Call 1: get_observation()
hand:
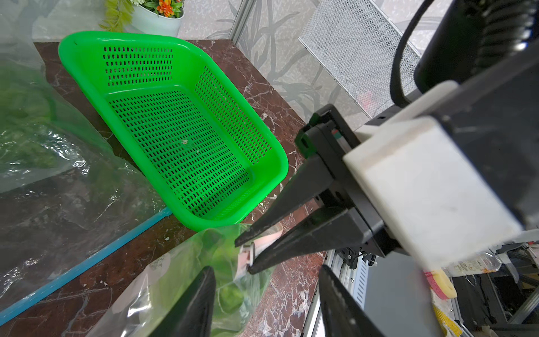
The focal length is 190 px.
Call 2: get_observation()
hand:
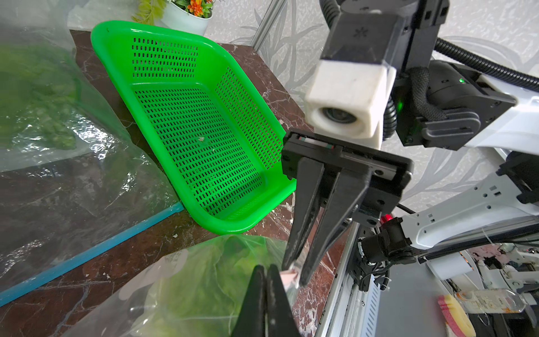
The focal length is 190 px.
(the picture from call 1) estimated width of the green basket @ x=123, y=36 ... 379 millimetres
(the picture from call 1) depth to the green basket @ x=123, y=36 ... 337 millimetres
